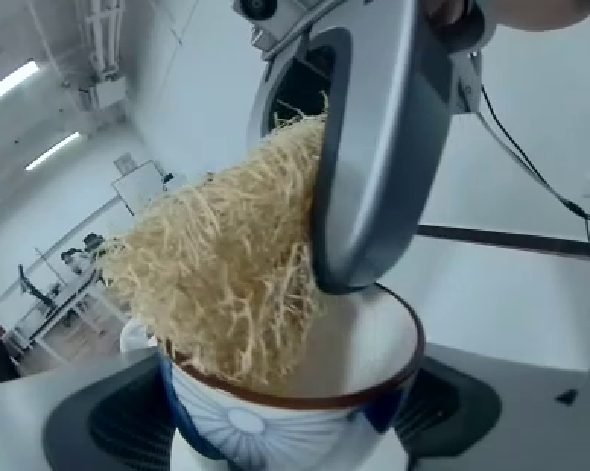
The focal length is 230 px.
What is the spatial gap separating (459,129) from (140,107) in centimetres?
493.4

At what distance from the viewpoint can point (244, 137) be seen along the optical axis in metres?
2.132

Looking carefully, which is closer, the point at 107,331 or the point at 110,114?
the point at 107,331

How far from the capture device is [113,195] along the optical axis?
14.674ft

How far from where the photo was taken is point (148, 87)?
107.43 inches

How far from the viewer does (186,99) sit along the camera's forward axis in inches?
91.48

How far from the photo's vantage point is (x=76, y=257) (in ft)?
13.132

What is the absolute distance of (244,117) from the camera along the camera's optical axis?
6.333 ft

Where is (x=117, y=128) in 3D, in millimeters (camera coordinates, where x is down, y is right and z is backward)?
(-2581, -4217, -4318)

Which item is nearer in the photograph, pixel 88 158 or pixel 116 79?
pixel 116 79

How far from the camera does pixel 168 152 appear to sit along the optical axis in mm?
4027

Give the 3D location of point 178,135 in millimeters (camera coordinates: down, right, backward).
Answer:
(-1564, -1805, -3165)

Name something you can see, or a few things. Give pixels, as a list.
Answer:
- white cup (300, 394)

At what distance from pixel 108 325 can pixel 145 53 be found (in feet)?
12.025

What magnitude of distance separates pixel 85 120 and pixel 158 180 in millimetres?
2125

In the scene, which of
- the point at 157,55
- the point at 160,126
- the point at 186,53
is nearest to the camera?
the point at 186,53

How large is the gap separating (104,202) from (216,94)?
448.7 cm

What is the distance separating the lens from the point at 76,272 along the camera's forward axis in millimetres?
4054
